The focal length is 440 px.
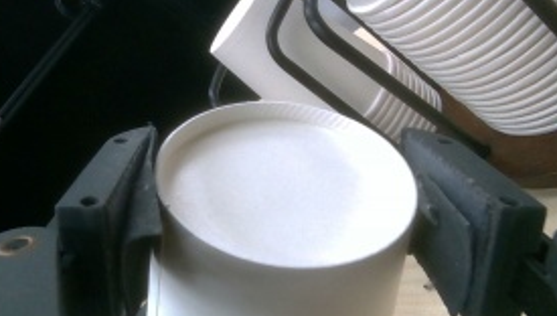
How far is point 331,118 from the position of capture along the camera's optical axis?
0.108m

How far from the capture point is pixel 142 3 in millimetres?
1169

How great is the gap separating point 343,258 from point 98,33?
122.9 centimetres

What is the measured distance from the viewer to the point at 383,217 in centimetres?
8.4

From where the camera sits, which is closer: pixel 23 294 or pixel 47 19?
pixel 23 294

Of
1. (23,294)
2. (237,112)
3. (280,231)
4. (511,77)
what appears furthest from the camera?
(511,77)

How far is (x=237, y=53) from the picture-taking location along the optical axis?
23.9cm

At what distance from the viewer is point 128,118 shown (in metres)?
1.152

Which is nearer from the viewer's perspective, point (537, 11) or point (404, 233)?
point (404, 233)

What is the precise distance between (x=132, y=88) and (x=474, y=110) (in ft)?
3.543

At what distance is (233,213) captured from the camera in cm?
8.0

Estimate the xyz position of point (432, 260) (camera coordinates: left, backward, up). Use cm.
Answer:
(-2.9, -8.9, -1.9)

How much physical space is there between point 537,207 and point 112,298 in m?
0.068

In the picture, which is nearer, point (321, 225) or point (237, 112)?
point (321, 225)

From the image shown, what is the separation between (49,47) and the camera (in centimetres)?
106.8

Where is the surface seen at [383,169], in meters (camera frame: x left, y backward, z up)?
(-0.021, -0.094, -0.002)

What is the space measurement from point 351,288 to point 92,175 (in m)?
0.048

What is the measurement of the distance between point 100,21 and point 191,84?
0.302 meters

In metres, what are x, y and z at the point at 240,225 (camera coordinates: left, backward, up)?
(0.007, -0.078, -0.012)

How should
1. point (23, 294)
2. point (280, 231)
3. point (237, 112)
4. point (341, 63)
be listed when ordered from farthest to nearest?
point (341, 63), point (237, 112), point (280, 231), point (23, 294)

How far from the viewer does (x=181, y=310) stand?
82 mm

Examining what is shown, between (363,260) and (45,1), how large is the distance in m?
1.251

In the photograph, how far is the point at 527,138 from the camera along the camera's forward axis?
0.700ft
